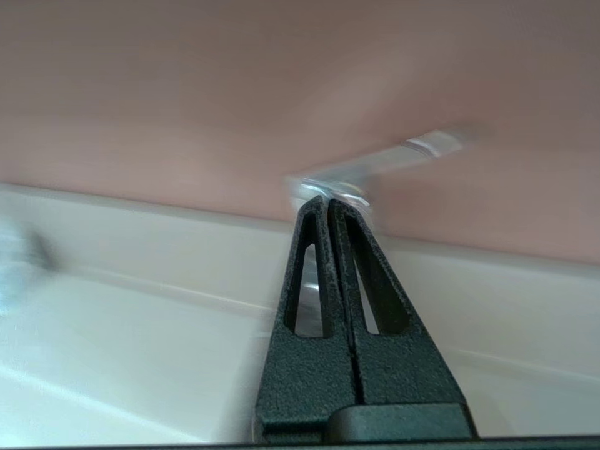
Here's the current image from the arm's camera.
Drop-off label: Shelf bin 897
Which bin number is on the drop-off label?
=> The label gives shelf bin 897.
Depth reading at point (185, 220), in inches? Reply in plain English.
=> The camera is separated from point (185, 220) by 12.1 in.
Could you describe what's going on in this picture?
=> A dark gripper with two tapered, slotted fingers points into the scene, with its tips at a blurry, shiny silvery or clear object. Behind it are a pinkish surface and a smooth white surface with raised edges. Another blurry, pale object is partly visible at the left edge.
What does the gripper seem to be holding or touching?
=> A shiny, silvery or clear object
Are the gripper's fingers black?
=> Yes, they're black
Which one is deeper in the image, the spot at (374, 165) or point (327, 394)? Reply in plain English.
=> Checking point (327, 394) against the spot at (374, 165), the farther from the camera turns out to be the spot at (374, 165).
